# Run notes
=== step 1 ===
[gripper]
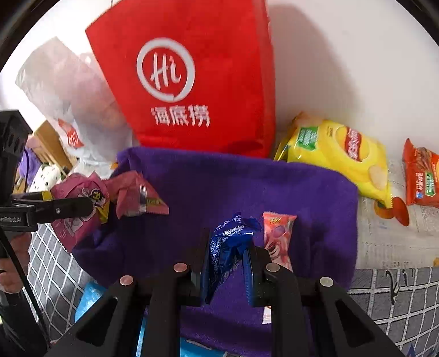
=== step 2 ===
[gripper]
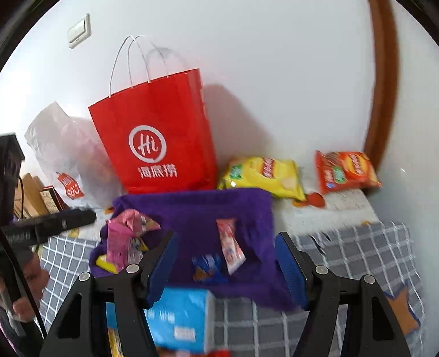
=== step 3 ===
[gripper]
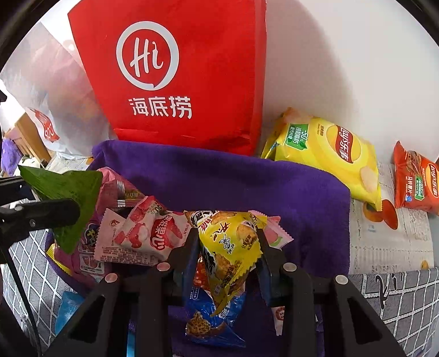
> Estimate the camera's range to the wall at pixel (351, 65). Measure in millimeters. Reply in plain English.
The distance from the camera to the wall at pixel (351, 65) is 160 mm.
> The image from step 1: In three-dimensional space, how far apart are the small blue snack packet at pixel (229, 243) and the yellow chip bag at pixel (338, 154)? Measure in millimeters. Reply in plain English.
The distance of the small blue snack packet at pixel (229, 243) from the yellow chip bag at pixel (338, 154) is about 194 mm.
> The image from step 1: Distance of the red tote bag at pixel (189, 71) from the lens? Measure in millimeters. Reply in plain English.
The red tote bag at pixel (189, 71) lies at roughly 162 mm from the camera.
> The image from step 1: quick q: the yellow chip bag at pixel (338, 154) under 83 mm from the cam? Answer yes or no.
no
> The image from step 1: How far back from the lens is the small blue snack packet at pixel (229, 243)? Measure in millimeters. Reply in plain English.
Seen from the camera, the small blue snack packet at pixel (229, 243) lies at a depth of 91 mm.
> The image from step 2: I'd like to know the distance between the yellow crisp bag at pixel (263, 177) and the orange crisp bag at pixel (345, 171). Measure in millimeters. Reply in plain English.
Going straight from the yellow crisp bag at pixel (263, 177) to the orange crisp bag at pixel (345, 171) covers 216 mm.
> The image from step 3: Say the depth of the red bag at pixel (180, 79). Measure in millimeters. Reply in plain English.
The image puts the red bag at pixel (180, 79) at a depth of 153 mm.
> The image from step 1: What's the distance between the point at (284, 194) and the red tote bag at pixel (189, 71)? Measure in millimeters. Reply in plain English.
Between the point at (284, 194) and the red tote bag at pixel (189, 71), the distance is 180 mm.
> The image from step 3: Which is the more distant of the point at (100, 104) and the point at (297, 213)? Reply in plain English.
Between the point at (100, 104) and the point at (297, 213), the more distant from the lens is the point at (100, 104).
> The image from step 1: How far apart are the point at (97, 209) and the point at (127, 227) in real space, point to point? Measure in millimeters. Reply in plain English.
The distance of the point at (97, 209) from the point at (127, 227) is about 70 mm.
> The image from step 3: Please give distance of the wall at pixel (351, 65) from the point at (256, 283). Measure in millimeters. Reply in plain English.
In the real scene, the wall at pixel (351, 65) and the point at (256, 283) are separated by 302 mm, point to point.
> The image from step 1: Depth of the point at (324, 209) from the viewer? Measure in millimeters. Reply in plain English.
The scene depth at the point at (324, 209) is 167 mm.
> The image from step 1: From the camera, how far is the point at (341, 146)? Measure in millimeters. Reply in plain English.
In camera coordinates, the point at (341, 146) has a depth of 198 mm.
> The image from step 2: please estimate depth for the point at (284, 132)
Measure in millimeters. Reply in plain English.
Seen from the camera, the point at (284, 132) lies at a depth of 411 mm.
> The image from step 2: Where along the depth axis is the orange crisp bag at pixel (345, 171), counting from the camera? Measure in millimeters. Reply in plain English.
The scene depth at the orange crisp bag at pixel (345, 171) is 358 mm.
